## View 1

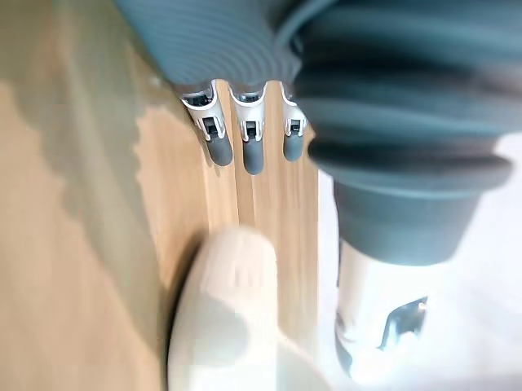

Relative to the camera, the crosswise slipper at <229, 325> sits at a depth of 8 centimeters.
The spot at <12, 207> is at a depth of 4 centimeters.
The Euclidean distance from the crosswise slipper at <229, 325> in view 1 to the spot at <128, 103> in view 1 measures 7 centimeters.
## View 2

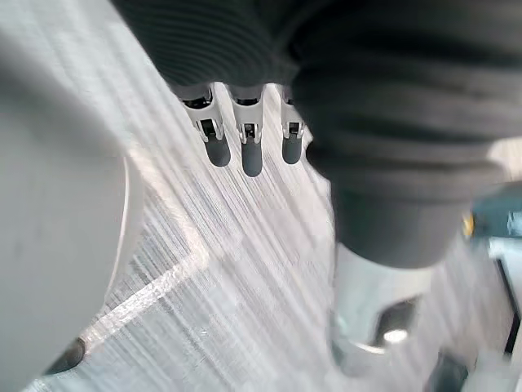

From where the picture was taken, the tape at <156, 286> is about 51 centimeters away.
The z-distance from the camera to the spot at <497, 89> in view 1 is 5 centimeters.
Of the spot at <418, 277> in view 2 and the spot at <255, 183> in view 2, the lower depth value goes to the spot at <418, 277> in view 2.
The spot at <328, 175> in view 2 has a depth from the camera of 7 centimeters.
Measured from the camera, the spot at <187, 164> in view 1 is 10 centimeters away.
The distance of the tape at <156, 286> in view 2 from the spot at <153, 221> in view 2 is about 13 centimeters.
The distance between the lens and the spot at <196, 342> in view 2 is 55 centimeters.
